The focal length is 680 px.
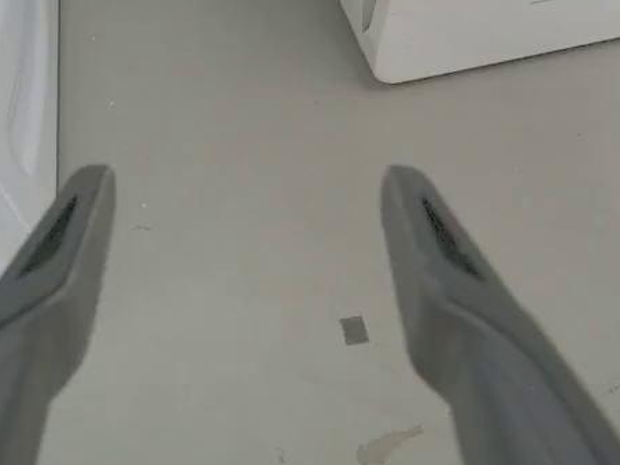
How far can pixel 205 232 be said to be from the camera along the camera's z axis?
0.558m

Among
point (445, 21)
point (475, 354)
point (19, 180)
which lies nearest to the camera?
point (475, 354)

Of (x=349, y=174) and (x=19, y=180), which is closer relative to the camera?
(x=19, y=180)

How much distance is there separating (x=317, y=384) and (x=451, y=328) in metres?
0.416

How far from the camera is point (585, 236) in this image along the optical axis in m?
0.549

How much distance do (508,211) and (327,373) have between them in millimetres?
198

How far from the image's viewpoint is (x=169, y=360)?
1.646ft

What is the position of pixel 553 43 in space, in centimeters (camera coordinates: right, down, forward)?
(21.8, -17.2, 62.2)

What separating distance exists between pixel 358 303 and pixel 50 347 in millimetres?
447

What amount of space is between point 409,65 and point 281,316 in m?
0.253

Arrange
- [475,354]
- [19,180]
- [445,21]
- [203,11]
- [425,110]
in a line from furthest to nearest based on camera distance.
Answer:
[203,11] → [425,110] → [445,21] → [19,180] → [475,354]

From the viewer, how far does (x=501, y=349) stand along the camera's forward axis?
0.269 feet

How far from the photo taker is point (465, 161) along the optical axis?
1.937 feet

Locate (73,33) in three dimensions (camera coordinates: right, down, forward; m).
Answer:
(-0.260, -0.217, 0.699)

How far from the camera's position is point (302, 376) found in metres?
0.495

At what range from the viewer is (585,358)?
1.637 ft

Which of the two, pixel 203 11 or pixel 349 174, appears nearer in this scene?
pixel 349 174

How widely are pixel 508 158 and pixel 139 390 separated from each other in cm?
35.3

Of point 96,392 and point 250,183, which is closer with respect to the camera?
point 96,392

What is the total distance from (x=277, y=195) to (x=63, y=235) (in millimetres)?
484

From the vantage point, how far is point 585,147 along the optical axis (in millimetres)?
595

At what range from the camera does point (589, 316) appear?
515 mm

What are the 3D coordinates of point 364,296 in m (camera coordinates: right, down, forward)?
(0.039, 0.047, 0.528)
